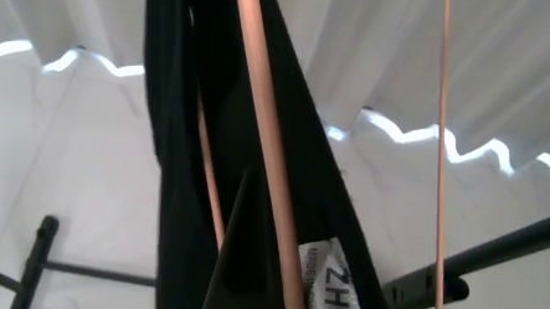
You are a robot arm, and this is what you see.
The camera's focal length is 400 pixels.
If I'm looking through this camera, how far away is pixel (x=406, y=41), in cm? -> 102.8 cm
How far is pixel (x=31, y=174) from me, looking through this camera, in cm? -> 107.0 cm
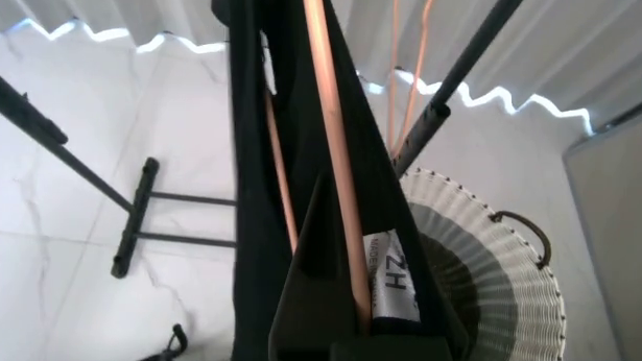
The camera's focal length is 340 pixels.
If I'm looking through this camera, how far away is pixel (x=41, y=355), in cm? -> 87.7 cm
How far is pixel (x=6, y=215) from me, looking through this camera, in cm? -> 100.4 cm
